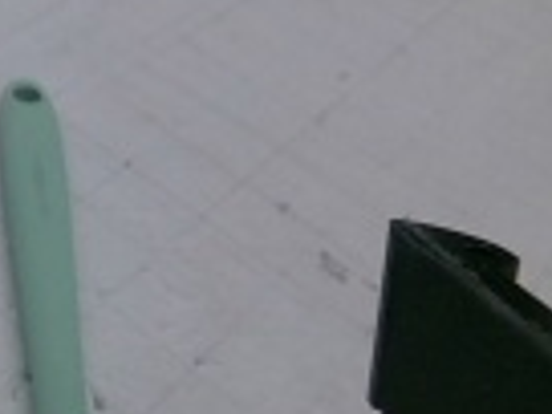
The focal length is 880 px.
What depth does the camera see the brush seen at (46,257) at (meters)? 0.189 m.
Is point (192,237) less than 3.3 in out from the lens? No.
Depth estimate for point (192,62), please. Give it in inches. 10.4 in.
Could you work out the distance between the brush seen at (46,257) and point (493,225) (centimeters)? 12.4 cm.
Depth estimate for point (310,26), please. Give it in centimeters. 30.1 cm.
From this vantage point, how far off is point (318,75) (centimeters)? 28.1 cm.
